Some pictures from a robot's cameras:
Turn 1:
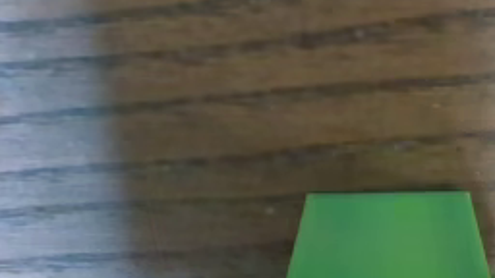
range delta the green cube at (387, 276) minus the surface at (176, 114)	-2.5 cm
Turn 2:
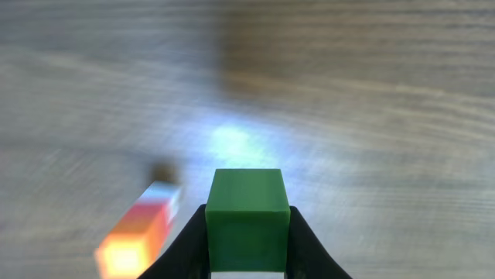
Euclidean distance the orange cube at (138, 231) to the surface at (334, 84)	17.4 cm
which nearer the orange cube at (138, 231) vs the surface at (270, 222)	the surface at (270, 222)
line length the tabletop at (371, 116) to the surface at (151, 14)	18.5 cm
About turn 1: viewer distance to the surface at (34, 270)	12.0 cm
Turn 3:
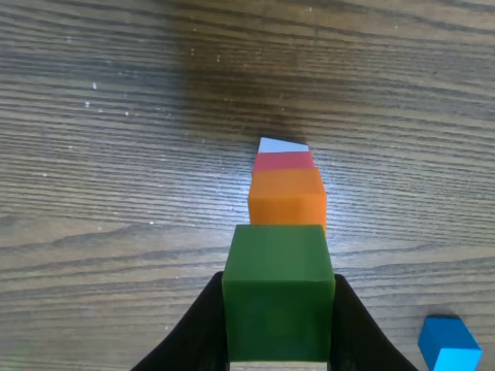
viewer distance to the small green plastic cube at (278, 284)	8.0 cm
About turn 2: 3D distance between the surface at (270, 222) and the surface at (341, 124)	14.6 cm
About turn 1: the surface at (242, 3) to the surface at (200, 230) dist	4.0 cm
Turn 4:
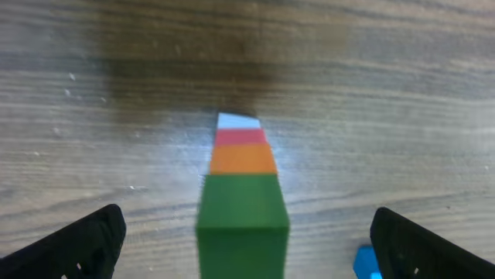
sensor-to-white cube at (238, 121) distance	16.1 cm
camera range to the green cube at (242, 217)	7.1 cm
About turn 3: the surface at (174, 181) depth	19.5 cm
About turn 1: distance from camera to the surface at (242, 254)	11.1 cm
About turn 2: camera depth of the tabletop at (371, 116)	20.1 cm
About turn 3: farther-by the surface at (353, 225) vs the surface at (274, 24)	3.5 cm
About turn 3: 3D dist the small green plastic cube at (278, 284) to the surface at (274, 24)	12.9 cm
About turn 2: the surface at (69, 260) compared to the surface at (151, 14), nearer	the surface at (151, 14)
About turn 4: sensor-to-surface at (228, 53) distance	14.8 cm
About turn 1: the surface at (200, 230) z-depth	11.1 cm
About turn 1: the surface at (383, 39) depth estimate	9.3 cm
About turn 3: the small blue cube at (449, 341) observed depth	19.9 cm
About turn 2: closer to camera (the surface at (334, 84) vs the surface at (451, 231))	the surface at (334, 84)
